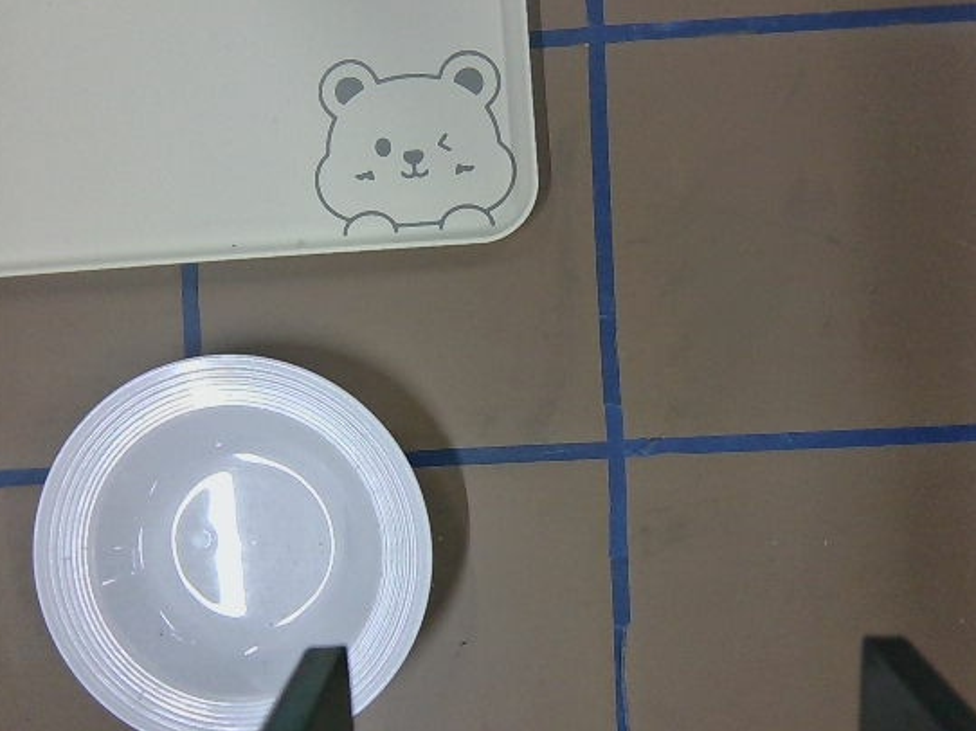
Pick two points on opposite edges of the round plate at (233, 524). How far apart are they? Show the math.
Actual size ~ 22.1 cm
Edges: (43, 612), (416, 486)
Size in pixels = sqrt((416 - 43)**2 + (612 - 486)**2) = 394 px
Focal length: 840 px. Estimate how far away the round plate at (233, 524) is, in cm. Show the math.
Depth = focal length * actual size / size in pixels = 840 * 22.1 / 394 = 47.1 cm
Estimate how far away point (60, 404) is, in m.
0.496
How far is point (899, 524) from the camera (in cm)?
47.7
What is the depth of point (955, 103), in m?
0.471
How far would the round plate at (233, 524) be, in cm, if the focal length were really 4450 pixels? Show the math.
Depth = focal length * actual size / size in pixels = 4450 * 22.1 / 394 = 249.6 cm
